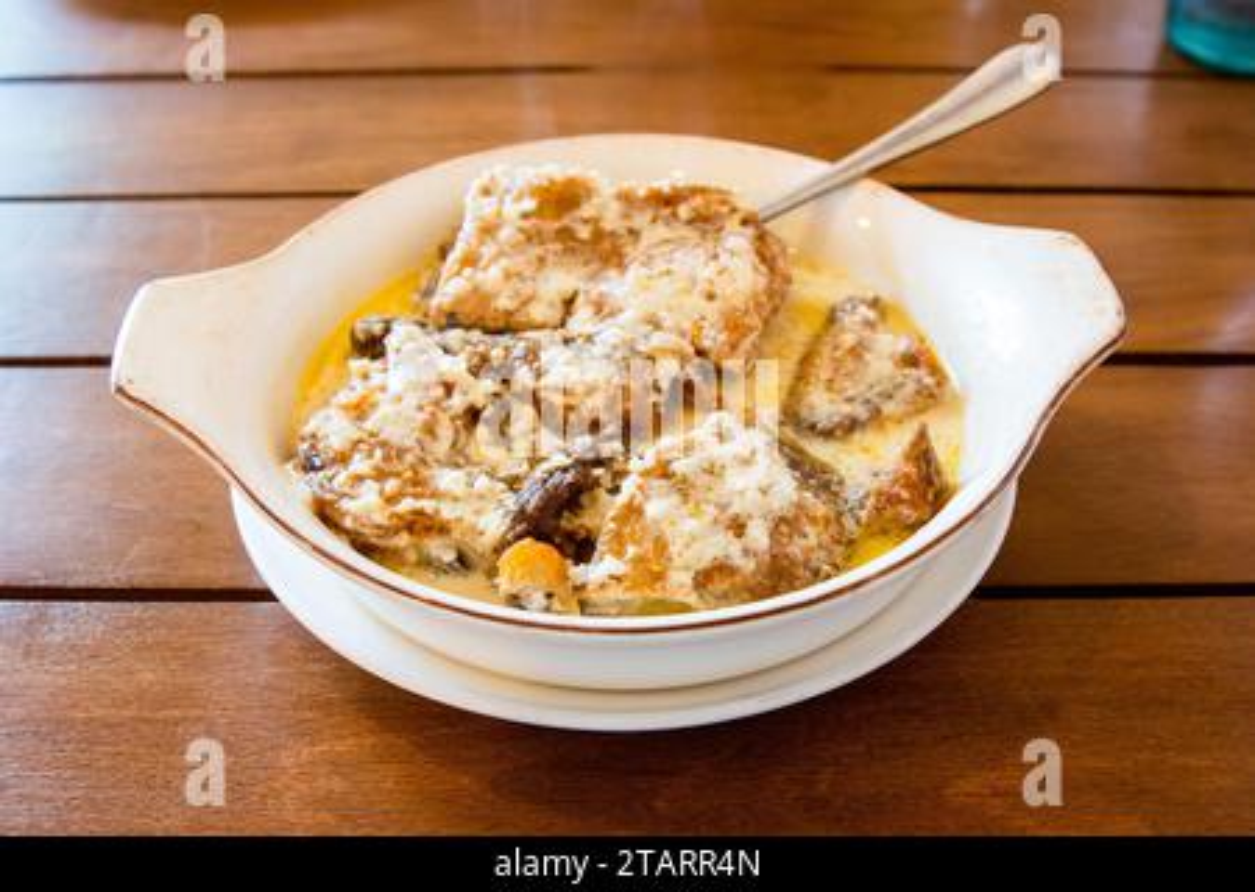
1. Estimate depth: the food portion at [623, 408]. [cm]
Roughly 47.4 centimeters.
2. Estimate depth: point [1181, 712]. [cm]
Roughly 43.6 centimeters.
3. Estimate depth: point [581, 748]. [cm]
Roughly 42.7 centimeters.
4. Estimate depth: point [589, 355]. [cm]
Roughly 48.5 centimeters.
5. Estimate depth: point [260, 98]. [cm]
Roughly 67.6 centimeters.
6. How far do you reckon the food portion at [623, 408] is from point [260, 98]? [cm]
That's roughly 26.2 centimeters.
